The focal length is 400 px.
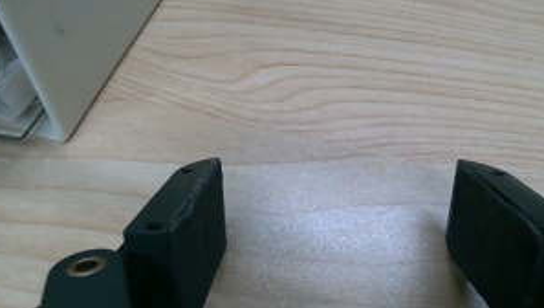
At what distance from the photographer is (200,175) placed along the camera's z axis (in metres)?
0.086

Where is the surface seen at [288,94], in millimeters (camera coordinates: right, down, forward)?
(6, -19, 131)

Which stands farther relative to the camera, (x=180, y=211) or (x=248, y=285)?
(x=248, y=285)

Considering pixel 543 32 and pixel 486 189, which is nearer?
pixel 486 189

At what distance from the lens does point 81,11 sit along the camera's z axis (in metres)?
0.120

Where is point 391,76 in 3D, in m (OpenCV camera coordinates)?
(0.040, -0.026, 0.133)

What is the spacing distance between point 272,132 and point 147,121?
0.039 m

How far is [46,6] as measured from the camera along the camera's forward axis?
0.355 ft

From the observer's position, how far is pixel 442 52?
0.450 feet

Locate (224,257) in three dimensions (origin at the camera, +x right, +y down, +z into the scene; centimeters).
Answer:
(-1.2, 2.7, 10.3)

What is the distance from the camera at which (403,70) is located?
0.134 m

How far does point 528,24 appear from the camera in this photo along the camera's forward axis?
14.2cm

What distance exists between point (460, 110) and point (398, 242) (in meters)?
0.051

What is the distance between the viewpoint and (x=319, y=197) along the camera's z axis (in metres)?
0.110

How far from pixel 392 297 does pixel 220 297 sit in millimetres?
43

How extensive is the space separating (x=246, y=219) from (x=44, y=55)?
0.068m

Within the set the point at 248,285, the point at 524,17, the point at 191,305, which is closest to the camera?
the point at 191,305

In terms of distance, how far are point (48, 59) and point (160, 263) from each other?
7.5 cm

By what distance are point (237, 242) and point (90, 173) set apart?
49mm

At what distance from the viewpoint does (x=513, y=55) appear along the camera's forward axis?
0.442 feet

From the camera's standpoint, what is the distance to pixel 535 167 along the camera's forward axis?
111 millimetres

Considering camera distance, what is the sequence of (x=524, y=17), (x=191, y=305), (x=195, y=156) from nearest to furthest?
(x=191, y=305) < (x=195, y=156) < (x=524, y=17)
